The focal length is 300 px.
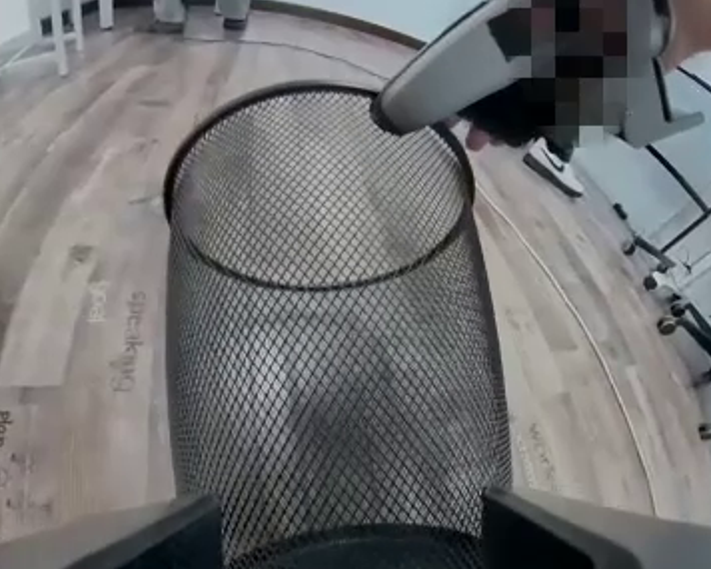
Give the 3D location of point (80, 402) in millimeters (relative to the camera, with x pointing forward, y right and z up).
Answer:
(216, -269, -101)

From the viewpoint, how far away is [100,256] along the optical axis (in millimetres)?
323

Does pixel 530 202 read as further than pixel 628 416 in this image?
Yes

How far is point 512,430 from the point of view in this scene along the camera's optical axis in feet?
1.13

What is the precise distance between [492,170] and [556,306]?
54.9 cm

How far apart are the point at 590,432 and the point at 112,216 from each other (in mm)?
820

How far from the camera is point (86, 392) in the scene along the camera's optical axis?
22.4 cm

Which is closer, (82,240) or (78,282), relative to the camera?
(78,282)

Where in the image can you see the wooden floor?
(22,334)

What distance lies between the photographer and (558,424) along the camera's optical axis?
0.38 metres

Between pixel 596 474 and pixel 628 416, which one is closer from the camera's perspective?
pixel 596 474

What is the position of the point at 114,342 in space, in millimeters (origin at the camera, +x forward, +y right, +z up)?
(266, -256, -51)

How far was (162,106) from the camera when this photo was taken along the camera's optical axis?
60.3cm

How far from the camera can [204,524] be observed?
0.218ft

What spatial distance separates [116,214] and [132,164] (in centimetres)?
13.7

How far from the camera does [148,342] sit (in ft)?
0.92

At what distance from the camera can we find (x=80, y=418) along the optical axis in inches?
8.14

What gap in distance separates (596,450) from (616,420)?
118mm
